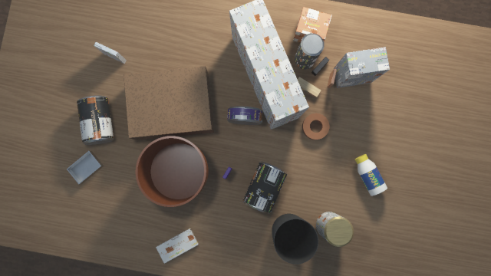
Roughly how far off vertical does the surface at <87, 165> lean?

90 degrees.

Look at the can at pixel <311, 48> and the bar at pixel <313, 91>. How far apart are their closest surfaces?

1.0 inches.

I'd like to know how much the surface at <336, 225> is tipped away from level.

0 degrees.

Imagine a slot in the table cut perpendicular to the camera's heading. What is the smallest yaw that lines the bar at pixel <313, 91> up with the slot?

32 degrees.

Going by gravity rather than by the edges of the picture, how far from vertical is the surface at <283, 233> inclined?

90 degrees.

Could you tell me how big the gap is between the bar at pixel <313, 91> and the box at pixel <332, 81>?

0.8 inches.

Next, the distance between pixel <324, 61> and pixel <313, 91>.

3.2 inches.

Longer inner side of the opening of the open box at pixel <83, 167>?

2.6 inches.

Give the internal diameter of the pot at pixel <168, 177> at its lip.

5.9 inches.

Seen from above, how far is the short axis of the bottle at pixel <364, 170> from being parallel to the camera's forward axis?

63 degrees.

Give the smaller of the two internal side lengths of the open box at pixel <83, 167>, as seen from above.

1.8 inches.

